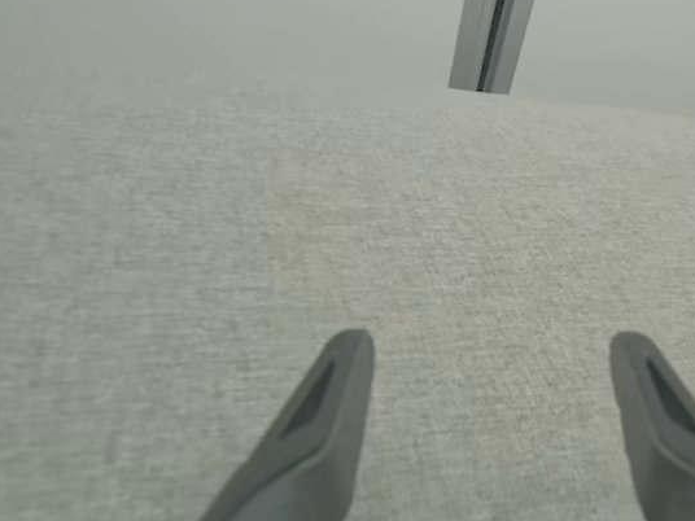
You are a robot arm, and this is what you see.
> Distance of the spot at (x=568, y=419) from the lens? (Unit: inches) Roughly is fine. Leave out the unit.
5
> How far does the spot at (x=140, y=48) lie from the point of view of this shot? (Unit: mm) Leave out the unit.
591
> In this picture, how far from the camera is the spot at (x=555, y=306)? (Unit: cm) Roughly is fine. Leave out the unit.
16
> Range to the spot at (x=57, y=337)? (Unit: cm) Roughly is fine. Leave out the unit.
15
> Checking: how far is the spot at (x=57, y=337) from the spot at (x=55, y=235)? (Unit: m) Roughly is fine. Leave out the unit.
0.04
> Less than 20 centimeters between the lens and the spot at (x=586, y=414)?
Yes.
